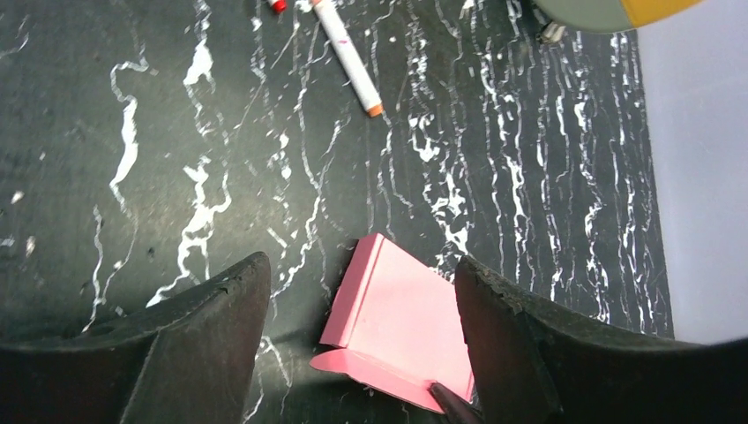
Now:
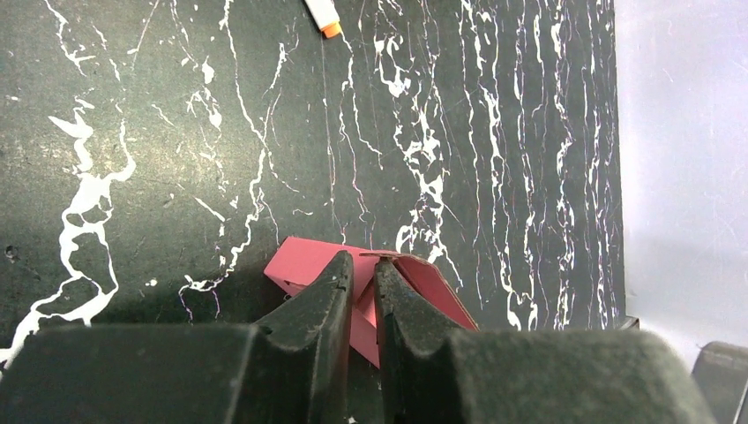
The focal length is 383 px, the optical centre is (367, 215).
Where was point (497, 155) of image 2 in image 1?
[520, 214]
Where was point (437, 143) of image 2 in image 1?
[463, 200]
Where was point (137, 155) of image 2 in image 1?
[232, 194]
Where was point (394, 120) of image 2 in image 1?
[424, 180]
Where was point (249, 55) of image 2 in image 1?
[313, 129]
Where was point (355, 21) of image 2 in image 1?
[394, 104]
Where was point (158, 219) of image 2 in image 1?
[241, 241]
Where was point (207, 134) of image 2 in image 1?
[279, 183]
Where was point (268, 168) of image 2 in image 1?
[321, 210]
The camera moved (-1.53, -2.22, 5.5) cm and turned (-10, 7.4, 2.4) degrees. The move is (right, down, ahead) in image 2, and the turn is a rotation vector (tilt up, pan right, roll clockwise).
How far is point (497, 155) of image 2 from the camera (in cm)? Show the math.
Same point in image 1: (520, 214)
Lens distortion: small
Without the rotation = (520, 214) rotated by (10, -7.4, -2.4) degrees = (466, 143)
Disparity in x = 466 − 497 = -31 px
Pixels from centre = 466 − 367 = 99 px
Depth = (focal length × move right − pixels from centre × move ahead) / disparity = (383 × (-1.53) − 99 × 5.5) / (-31) = (-585.99 − 544.5) / (-31) = -1130.49 / (-31) = 36.5 cm
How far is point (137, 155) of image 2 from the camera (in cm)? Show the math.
Same point in image 1: (232, 194)
Lens distortion: small
Without the rotation = (232, 194) rotated by (10, -7.4, -2.4) degrees = (167, 130)
Disparity in x = 167 − 137 = 30 px
Pixels from centre = 167 − 367 = -200 px
Depth = (focal length × move right − pixels from centre × move ahead) / disparity = (383 × (-1.53) − (-200) × 5.5) / 30 = (-585.99 − (-1100)) / 30 = 514.01 / 30 = 17.1 cm
